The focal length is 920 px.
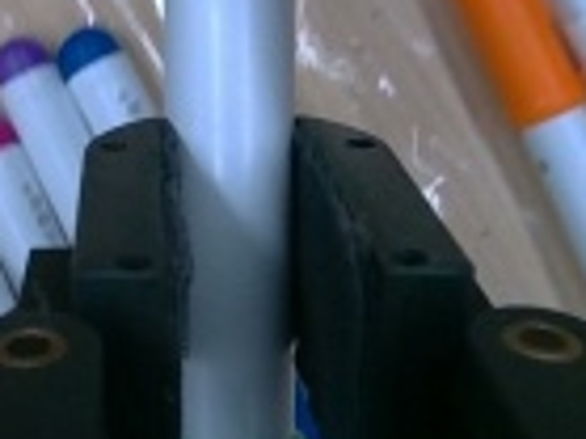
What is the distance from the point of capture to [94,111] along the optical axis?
196 mm

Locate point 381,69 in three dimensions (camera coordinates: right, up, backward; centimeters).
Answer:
(2.0, 3.5, -21.5)

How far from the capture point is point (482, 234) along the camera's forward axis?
0.218 metres

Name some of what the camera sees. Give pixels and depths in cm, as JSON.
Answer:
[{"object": "orange-capped marker", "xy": [533, 78], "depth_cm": 20.2}]

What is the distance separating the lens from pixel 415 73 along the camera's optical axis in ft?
0.708

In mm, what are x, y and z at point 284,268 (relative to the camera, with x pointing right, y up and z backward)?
(-1, -5, -108)

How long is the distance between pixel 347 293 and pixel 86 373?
0.083 feet

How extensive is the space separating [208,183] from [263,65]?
0.015 metres

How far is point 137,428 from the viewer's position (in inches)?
3.15

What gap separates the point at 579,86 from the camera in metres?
0.204

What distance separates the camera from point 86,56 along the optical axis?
19.6cm

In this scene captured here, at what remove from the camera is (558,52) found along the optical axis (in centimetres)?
20.3

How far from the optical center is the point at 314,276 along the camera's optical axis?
0.316 feet

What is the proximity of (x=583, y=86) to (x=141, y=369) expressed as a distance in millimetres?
152
